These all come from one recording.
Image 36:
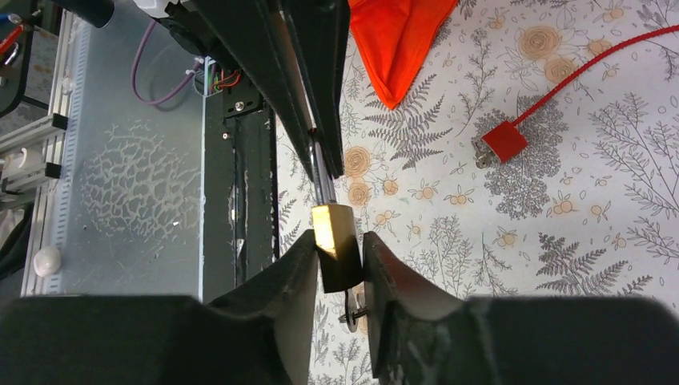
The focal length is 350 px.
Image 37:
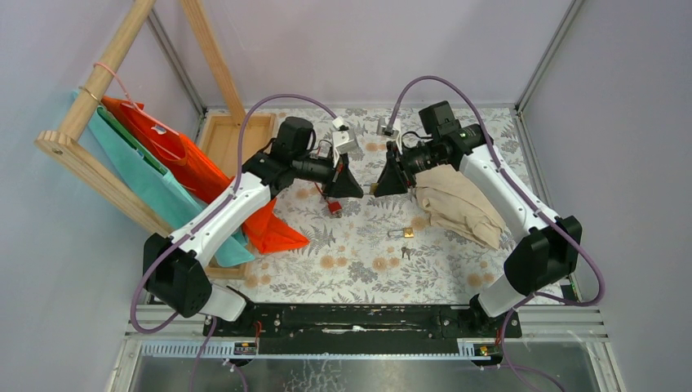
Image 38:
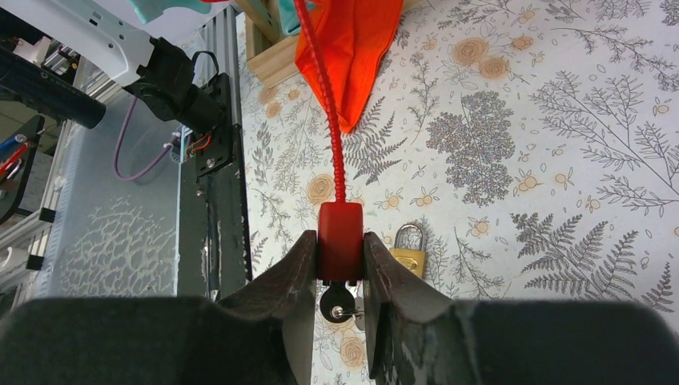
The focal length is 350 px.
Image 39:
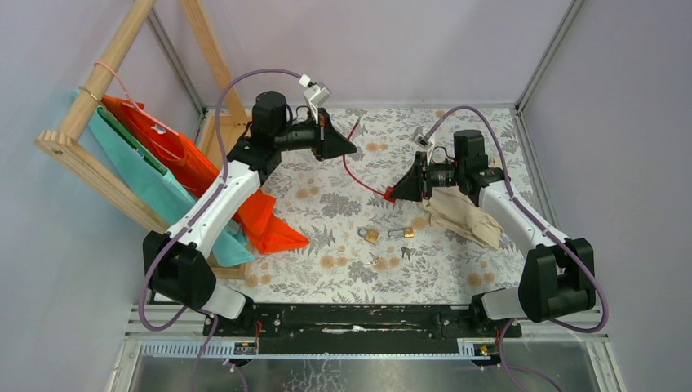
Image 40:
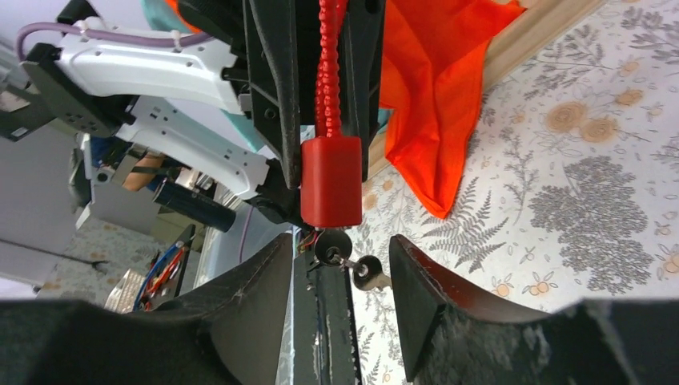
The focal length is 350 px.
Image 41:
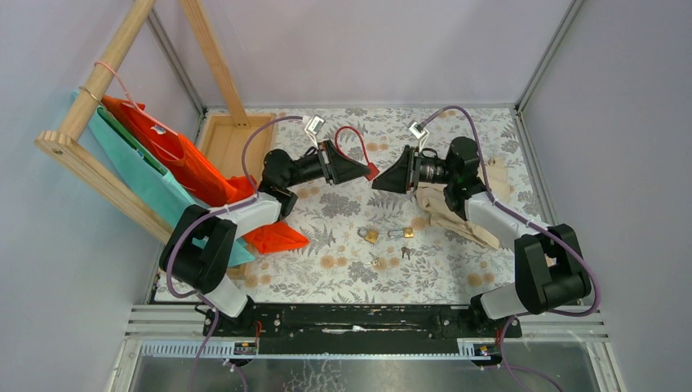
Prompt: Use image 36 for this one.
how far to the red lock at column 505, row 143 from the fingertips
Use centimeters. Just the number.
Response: 26.4

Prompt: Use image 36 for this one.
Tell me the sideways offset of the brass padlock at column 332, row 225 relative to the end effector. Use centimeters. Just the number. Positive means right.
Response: -0.3

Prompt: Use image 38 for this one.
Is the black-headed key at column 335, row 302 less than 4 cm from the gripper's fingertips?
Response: yes

